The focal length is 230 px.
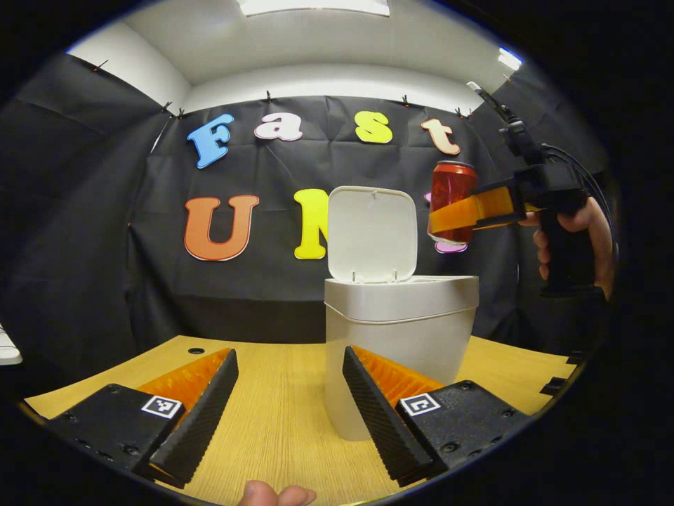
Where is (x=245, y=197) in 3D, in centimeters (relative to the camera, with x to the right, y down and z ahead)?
(-34.5, -24.6, 78.9)

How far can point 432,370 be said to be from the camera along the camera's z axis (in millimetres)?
221

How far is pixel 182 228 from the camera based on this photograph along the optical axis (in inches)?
27.91

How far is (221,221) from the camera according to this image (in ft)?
2.460

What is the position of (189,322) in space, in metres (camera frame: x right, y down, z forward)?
(-0.530, 0.293, 0.655)

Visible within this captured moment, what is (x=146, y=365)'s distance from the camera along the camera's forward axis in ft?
1.046

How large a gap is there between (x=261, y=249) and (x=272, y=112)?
795 mm

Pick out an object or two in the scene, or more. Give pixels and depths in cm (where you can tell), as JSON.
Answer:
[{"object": "plain white lid", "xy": [371, 232], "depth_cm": 40.2}, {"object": "plain white ceiling", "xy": [331, 42]}, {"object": "lid-up white plastic bin", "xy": [401, 351], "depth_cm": 20.8}, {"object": "light wood-grain tabletop", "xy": [275, 414], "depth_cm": 27.1}]

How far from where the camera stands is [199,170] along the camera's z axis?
2.561ft

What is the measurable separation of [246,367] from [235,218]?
59.2cm

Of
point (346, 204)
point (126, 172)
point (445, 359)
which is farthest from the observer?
point (126, 172)

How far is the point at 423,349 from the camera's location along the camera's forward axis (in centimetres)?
21.5

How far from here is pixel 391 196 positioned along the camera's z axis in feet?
1.344

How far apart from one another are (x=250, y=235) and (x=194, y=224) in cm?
23.5

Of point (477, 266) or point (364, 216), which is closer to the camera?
point (364, 216)

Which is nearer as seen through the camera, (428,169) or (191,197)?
(191,197)

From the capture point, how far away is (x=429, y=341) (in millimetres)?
216

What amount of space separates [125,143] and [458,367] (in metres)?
1.327
